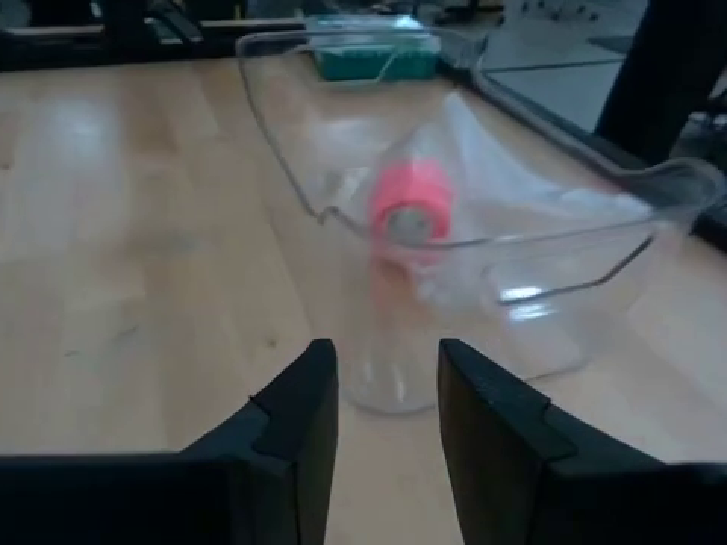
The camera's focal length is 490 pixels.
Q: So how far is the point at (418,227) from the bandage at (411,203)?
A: ~1.5 cm.
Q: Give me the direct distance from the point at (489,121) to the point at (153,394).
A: ~43.3 cm.
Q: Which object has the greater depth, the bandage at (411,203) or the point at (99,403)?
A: The bandage at (411,203).
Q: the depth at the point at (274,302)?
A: ~28.5 cm.
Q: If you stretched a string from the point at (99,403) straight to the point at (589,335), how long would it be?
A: ~26.4 cm.
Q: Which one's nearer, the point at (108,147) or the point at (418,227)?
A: The point at (418,227).
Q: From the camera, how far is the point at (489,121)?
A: ~52.2 cm.
